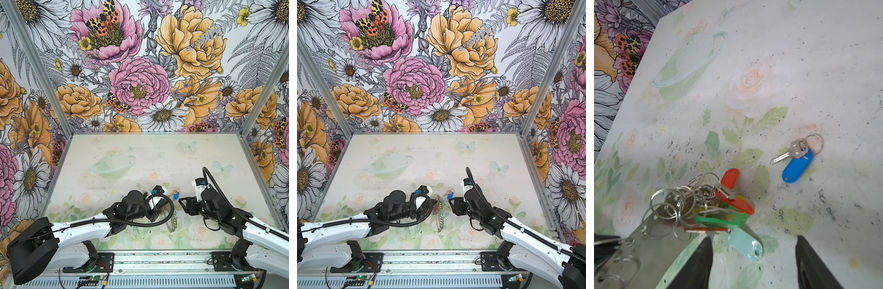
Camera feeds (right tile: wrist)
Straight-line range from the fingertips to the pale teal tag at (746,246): 4.9in.
